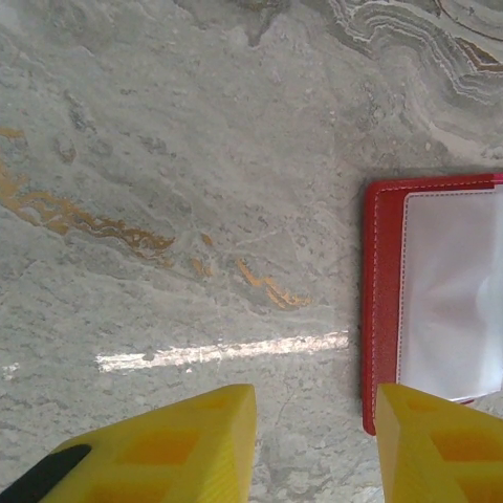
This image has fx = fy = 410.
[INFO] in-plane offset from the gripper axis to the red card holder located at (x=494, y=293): right 7.7 cm, then down 2.1 cm
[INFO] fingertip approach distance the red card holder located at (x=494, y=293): 8.4 cm
